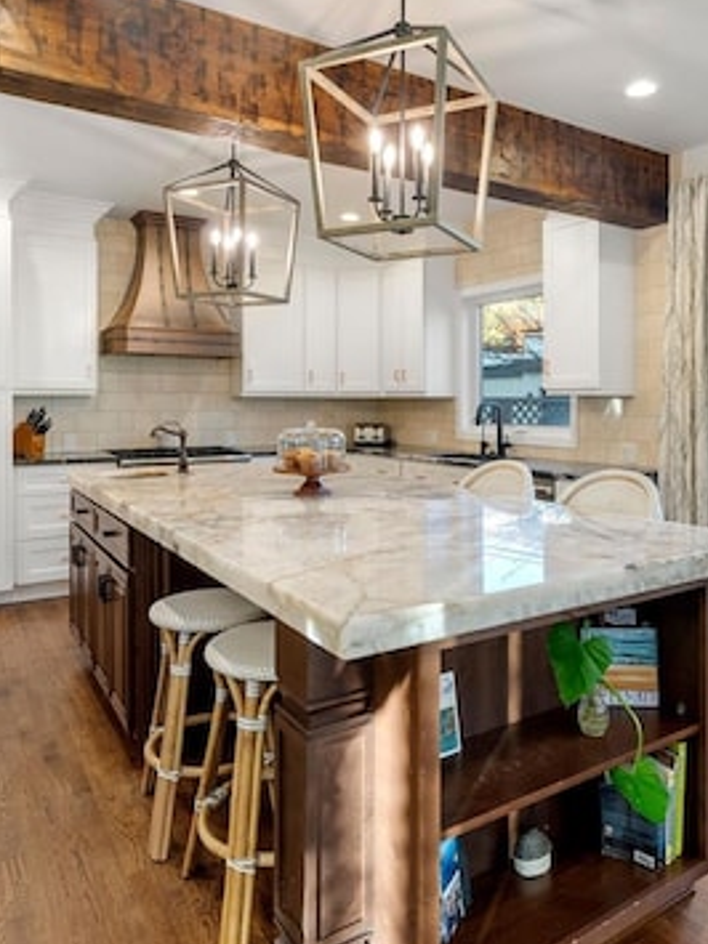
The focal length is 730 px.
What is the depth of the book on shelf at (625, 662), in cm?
181.9
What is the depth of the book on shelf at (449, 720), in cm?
157.5
